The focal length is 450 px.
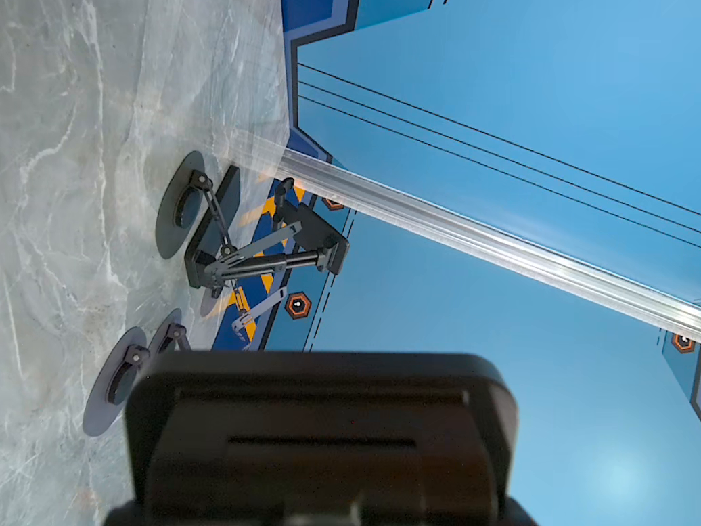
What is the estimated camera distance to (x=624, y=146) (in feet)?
1.657

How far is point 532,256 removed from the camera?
81.7 cm

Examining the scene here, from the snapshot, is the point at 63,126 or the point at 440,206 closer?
the point at 63,126

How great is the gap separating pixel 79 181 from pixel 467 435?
0.222m

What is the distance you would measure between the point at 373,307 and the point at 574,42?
496 mm

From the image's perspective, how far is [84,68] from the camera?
19.5 cm

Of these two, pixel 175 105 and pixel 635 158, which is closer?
pixel 175 105

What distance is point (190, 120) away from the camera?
32.9 cm

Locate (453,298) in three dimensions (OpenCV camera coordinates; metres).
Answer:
(0.179, 0.060, 0.823)

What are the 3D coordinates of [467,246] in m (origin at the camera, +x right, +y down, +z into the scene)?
(0.201, -0.027, 0.812)

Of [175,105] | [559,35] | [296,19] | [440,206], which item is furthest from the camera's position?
[440,206]

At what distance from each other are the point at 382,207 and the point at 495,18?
0.417 m

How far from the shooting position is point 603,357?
844 millimetres

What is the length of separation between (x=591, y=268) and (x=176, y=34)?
771mm

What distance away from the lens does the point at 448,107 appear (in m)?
0.541

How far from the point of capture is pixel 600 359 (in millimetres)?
843

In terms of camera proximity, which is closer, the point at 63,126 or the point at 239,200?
the point at 63,126

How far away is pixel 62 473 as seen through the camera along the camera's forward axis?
0.310 meters

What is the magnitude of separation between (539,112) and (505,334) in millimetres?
431

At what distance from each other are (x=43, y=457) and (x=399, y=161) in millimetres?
566

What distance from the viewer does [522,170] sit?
1.997ft

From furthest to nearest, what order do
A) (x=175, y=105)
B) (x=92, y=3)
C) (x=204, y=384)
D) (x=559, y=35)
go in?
(x=559, y=35), (x=175, y=105), (x=92, y=3), (x=204, y=384)

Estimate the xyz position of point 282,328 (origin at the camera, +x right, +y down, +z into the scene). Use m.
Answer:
(-0.120, 0.105, 0.776)
